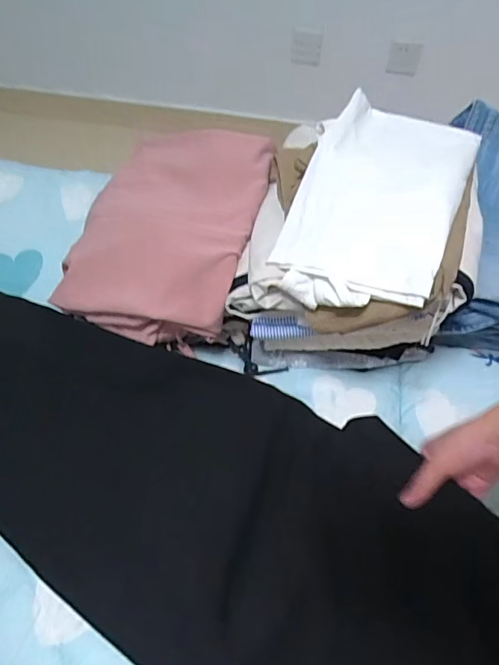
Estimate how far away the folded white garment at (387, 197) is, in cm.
57.1
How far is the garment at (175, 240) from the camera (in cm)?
69.5
